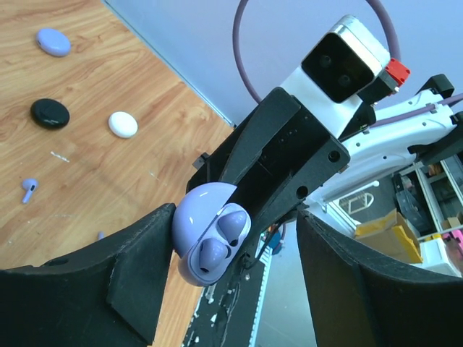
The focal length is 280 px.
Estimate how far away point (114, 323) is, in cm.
7.5
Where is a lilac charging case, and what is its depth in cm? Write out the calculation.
Location: (203, 217)
Endpoints: (181, 274), (232, 185)
Size in pixels = √((232 - 181)² + (274 - 185)²) = 103 px
True size ≈ 5.0 cm
Depth = focal length × true size / size in pixels = 280 × 5.0 / 103 = 13.6 cm
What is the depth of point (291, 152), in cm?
20.6
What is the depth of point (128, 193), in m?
0.450
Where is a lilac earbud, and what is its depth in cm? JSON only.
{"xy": [30, 183], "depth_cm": 35.0}
